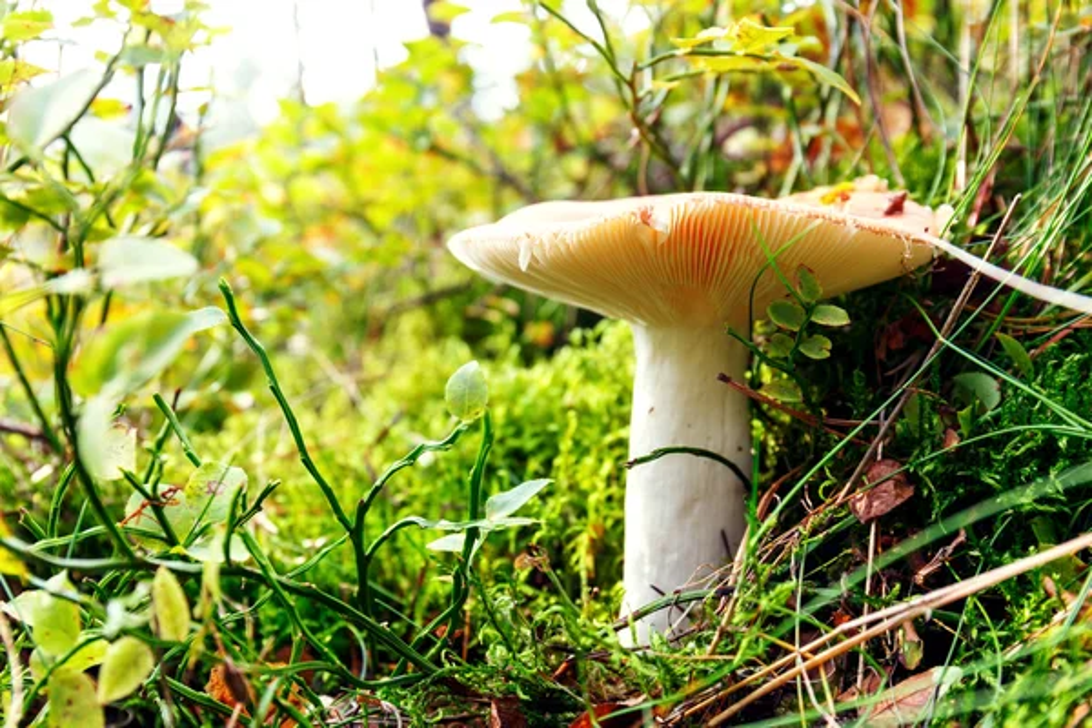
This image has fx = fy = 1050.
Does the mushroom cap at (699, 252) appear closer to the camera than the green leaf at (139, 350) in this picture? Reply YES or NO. NO
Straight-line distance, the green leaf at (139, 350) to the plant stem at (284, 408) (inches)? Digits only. 1.8
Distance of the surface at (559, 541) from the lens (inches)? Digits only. 12.1
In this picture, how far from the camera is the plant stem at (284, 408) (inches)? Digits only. 7.7
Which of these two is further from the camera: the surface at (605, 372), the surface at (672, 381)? surface at (605, 372)
